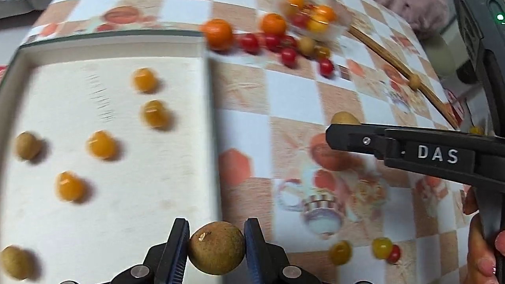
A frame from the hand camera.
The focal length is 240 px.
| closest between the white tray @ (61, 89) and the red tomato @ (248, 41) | the white tray |
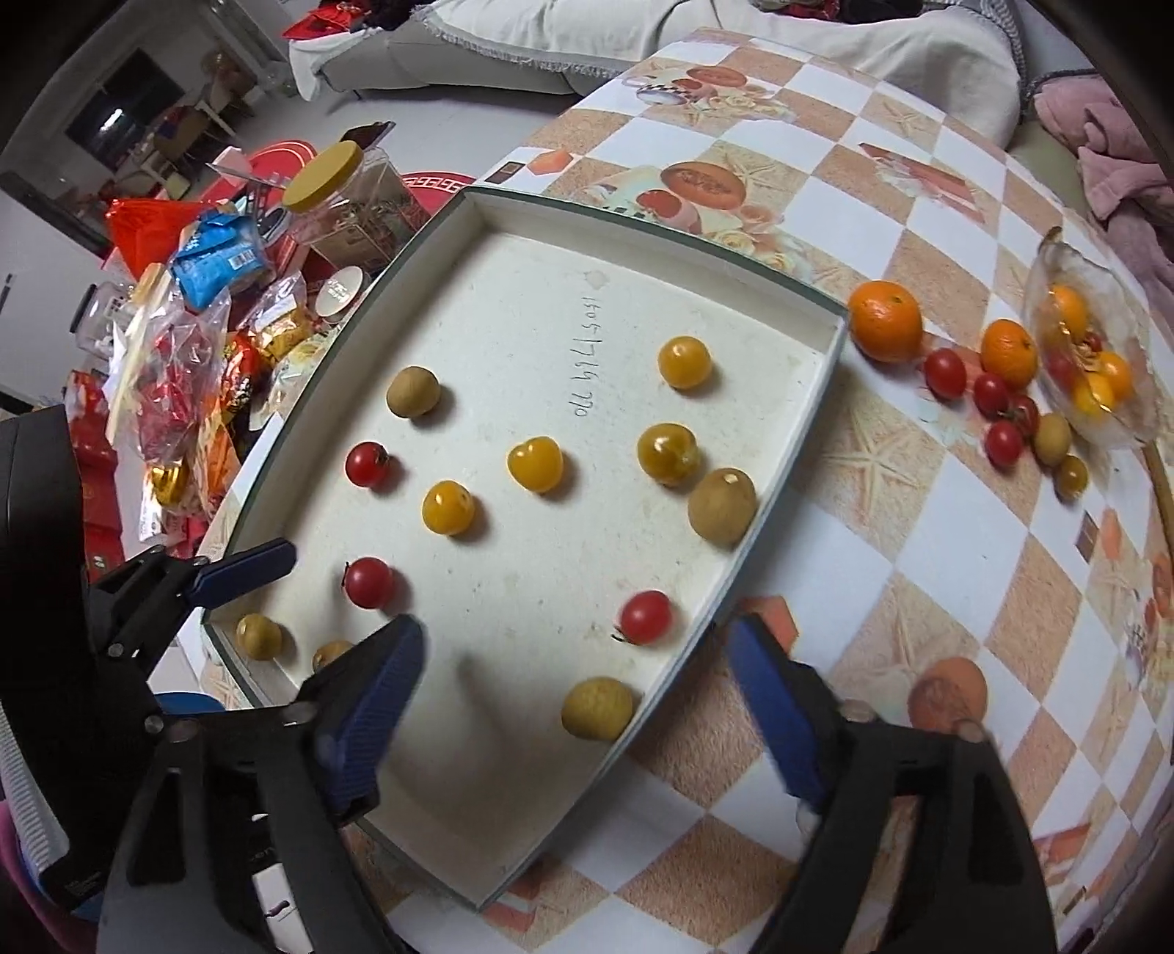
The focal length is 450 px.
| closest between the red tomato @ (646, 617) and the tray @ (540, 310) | the red tomato |
